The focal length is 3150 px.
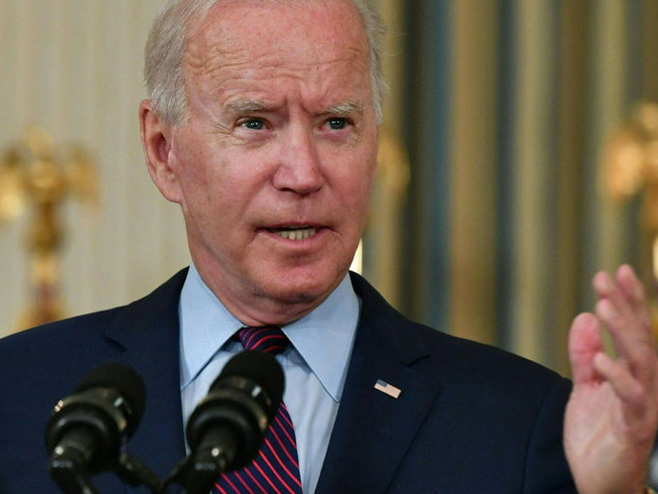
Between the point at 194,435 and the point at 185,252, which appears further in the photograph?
the point at 185,252

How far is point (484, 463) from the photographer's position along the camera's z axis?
4497 mm

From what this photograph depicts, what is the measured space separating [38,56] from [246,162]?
7.02m

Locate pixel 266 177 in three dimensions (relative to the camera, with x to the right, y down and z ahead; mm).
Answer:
(-91, -102, 4615)

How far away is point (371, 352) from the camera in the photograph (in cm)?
476

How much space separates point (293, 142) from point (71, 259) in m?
6.88

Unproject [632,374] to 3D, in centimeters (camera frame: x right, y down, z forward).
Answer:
(34, 14, 356)

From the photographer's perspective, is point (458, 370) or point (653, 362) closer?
point (653, 362)

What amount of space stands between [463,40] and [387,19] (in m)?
0.29

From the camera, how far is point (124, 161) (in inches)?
449

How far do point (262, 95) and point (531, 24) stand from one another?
256 inches

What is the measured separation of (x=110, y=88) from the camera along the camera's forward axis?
37.8 ft

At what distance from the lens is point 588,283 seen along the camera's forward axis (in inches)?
422

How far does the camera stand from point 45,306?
11.0 meters

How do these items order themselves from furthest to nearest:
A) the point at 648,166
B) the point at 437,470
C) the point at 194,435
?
the point at 648,166 > the point at 437,470 > the point at 194,435

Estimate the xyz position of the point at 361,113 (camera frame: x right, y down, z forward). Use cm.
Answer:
(5, -20, 468)

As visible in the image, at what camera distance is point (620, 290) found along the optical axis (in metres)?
3.55

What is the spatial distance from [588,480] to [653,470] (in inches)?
230

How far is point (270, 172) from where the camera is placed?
4.60 metres

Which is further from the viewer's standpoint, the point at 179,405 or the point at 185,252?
the point at 185,252

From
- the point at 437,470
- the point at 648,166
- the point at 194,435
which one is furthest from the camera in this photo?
the point at 648,166

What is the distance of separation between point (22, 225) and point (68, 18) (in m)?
0.82

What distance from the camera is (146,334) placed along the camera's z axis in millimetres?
4848
